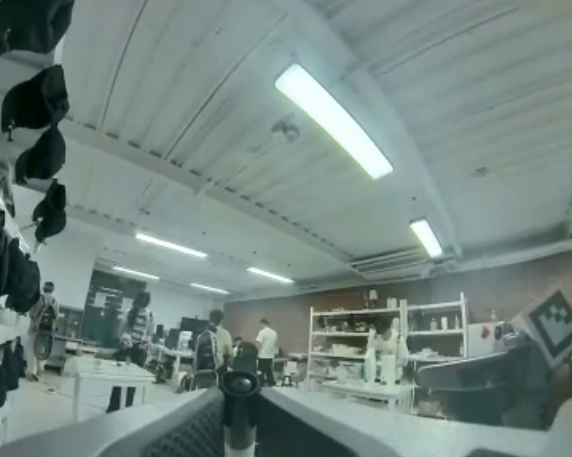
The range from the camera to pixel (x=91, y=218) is 3.2 m.
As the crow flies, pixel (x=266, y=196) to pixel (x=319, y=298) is 3.1 m.
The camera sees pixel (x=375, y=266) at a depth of 4.6 m.
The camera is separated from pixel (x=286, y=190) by 2.9 m.
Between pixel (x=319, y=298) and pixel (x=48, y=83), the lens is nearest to pixel (x=48, y=83).
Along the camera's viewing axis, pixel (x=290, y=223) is 3.6 m out.
